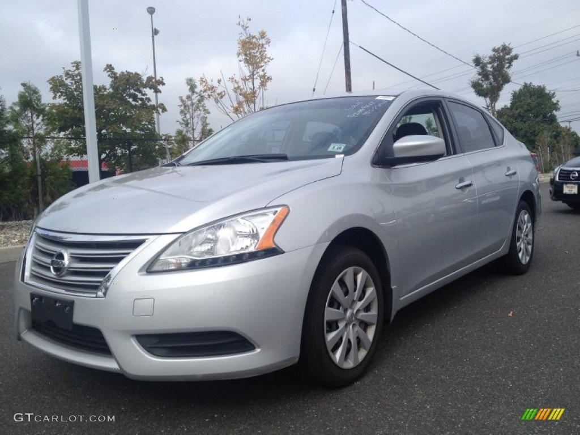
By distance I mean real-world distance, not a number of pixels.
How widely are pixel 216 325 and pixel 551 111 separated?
41.8 metres

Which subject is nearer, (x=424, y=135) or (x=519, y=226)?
(x=424, y=135)

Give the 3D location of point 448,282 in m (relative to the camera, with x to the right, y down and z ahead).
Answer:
(1.11, 0.45, 3.84)

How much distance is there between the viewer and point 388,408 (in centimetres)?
256

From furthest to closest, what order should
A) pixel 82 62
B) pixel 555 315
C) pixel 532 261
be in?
pixel 82 62 → pixel 532 261 → pixel 555 315

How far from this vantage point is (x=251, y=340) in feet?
7.70

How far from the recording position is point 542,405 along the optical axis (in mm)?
2561

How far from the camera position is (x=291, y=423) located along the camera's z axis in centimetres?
244

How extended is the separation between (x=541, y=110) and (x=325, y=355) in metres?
40.6

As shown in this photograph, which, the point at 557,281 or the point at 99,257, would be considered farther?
the point at 557,281

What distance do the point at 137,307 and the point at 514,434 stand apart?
1.67 meters

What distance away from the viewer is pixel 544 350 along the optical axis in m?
3.25

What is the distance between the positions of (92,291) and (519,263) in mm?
3896

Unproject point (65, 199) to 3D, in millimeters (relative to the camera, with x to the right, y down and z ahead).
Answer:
(-1283, -105, 3133)

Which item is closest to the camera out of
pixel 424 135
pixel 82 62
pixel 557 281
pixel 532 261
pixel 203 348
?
pixel 203 348

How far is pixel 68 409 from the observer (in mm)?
2635

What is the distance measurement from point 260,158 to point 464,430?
6.14 feet

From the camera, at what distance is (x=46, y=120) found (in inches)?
432

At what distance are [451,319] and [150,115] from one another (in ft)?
46.6

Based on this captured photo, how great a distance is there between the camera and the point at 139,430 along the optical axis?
95.1 inches

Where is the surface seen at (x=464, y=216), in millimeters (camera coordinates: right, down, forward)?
(1225, -10, 3850)

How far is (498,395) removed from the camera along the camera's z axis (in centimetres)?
268

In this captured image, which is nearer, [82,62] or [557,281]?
[557,281]
